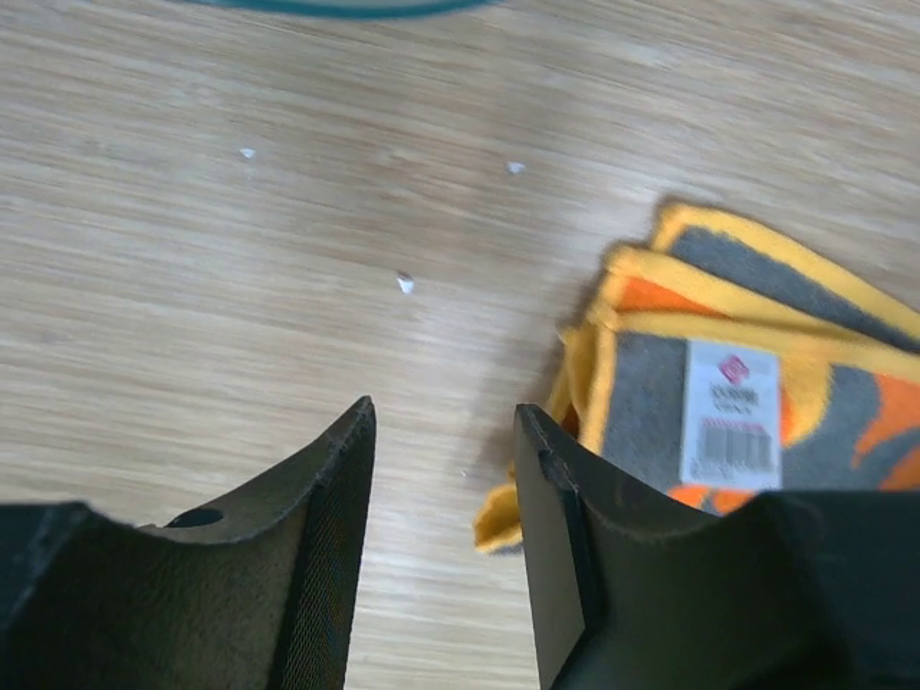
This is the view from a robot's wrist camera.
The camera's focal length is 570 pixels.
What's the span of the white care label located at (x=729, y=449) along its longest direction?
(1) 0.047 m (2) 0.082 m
1
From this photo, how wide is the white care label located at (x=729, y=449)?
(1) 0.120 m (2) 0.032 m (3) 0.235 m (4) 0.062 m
2
